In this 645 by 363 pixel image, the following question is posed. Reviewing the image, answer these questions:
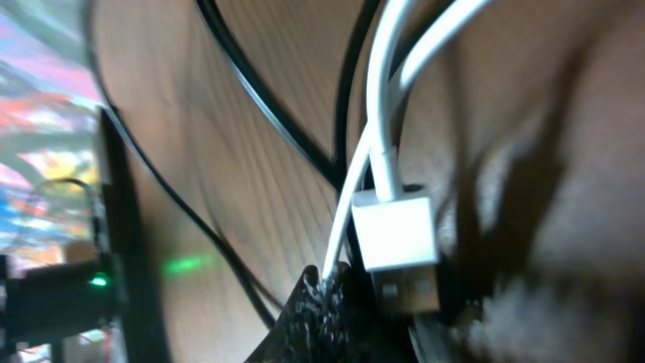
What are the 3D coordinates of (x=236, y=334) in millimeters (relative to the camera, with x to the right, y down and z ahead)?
(-44, 81, 171)

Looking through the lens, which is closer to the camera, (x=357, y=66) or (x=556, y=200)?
(x=556, y=200)

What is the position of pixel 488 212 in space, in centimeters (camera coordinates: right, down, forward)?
(3.7, 0.7, 7.2)

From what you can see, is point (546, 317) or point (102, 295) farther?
point (102, 295)

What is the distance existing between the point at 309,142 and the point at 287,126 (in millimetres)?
15

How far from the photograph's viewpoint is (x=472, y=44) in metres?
0.073

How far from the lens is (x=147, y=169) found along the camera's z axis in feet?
0.954

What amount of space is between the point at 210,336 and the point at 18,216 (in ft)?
3.879

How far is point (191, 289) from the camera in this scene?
0.716ft

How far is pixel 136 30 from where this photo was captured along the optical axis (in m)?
0.299

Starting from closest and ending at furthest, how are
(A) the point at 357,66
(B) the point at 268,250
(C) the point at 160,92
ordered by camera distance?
(A) the point at 357,66 → (B) the point at 268,250 → (C) the point at 160,92

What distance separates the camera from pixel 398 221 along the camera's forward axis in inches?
2.67

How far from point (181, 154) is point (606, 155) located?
21.9 cm

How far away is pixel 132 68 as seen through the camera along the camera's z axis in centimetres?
32.1

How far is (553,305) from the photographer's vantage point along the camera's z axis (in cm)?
6.4

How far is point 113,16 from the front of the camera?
383 millimetres

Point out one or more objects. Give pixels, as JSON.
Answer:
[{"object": "thin white cable", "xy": [393, 91]}]

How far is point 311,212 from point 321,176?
1.4 centimetres
